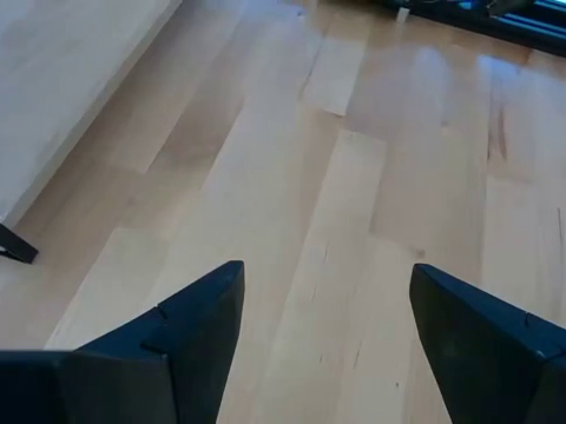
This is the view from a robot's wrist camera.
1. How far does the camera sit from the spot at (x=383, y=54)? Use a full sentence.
In camera coordinates, the spot at (x=383, y=54) has a depth of 41.1 centimeters.
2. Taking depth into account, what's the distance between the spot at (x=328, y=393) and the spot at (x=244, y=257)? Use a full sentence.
The distance separating the spot at (x=328, y=393) and the spot at (x=244, y=257) is roughly 11.1 centimeters.
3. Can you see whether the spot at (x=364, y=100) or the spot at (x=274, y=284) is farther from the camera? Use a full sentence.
As for the spot at (x=364, y=100) and the spot at (x=274, y=284), the farther away is the spot at (x=364, y=100).
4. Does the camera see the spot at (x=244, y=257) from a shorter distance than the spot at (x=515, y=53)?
yep
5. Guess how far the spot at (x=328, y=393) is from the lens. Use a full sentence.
The spot at (x=328, y=393) sits 24.6 centimeters from the camera.
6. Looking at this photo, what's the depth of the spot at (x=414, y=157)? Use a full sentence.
Seen from the camera, the spot at (x=414, y=157) lies at a depth of 34.6 centimeters.
